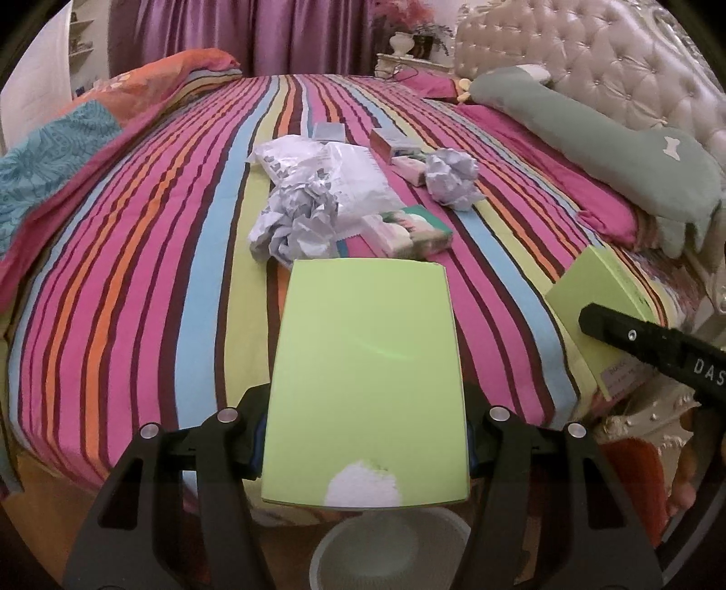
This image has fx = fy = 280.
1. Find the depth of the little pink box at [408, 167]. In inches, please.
12.3 inches
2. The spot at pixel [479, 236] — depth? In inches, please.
10.8 inches
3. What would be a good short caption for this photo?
Tidying up a colorful striped bed with grippers.
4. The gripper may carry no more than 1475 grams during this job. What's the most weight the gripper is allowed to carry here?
1475 grams
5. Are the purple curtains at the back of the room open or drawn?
The purple curtains are drawn closed.
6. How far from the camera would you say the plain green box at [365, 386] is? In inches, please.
2.8 inches
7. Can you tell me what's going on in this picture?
A black gripper holds a light green box in front of a brightly striped bed with crumpled wrappers and small packets on it, while a second gripper at the right holds another green item.
